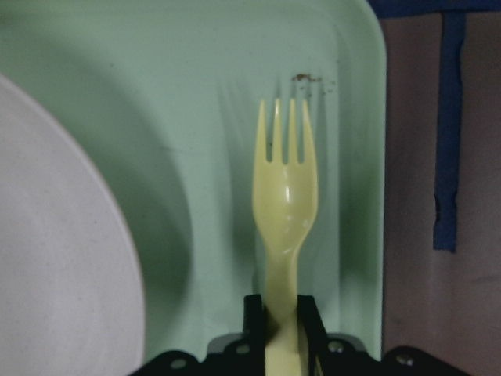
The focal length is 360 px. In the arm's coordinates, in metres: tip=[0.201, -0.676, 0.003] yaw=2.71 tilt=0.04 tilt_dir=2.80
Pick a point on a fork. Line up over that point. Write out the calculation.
Fork: at (284, 186)
Where the gripper would land: (279, 320)
Offset right in the image: about 0.001 m
Offset up in the image: about 0.060 m
Image right, in the arm's axes = (cos(yaw), sin(yaw)) = (cos(2.71), sin(2.71)) = (-0.908, 0.418)
Image up, in the arm's axes = (-sin(yaw), cos(yaw)) = (-0.418, -0.908)
Move = offset right * image right + offset up * image up = 0.001 * (-0.908, 0.418) + 0.060 * (-0.418, -0.908) = (-0.026, -0.054) m
Target = tip + move = (0.201, -0.676) + (-0.026, -0.054) = (0.175, -0.730) m
Distance to move = sqrt((-0.026)^2 + (-0.054)^2) = 0.060 m
Lined up to begin with (within 0.02 m)? 0.060 >= 0.02, so no
